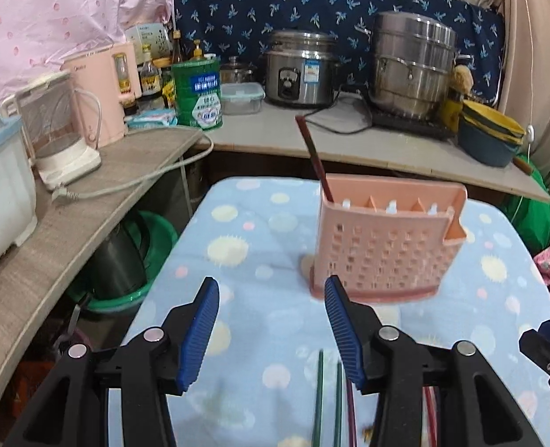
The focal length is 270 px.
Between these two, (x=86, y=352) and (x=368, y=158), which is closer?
(x=86, y=352)

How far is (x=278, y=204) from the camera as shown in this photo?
19.65 inches

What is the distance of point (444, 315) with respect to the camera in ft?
0.985

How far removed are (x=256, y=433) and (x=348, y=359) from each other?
21.2 cm

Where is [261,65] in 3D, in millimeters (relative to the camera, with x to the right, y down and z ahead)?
(-56, -671, 1016)

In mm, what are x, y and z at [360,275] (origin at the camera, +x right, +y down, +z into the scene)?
(102, 62, 307)

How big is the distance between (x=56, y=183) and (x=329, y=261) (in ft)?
1.640

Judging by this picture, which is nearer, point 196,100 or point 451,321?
point 451,321

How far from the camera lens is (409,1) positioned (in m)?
0.694

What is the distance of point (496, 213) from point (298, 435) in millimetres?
614

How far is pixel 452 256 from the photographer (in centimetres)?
28.3

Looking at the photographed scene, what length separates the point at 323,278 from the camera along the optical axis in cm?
32.1

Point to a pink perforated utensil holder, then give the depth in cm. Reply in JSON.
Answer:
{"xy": [387, 246], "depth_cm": 27.1}

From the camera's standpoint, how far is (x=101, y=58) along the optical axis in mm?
444

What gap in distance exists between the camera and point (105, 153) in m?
0.530

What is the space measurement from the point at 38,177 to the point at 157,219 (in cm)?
35.2

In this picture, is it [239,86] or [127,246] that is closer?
[127,246]

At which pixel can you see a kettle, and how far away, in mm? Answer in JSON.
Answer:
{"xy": [58, 127], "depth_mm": 500}

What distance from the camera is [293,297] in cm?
34.2
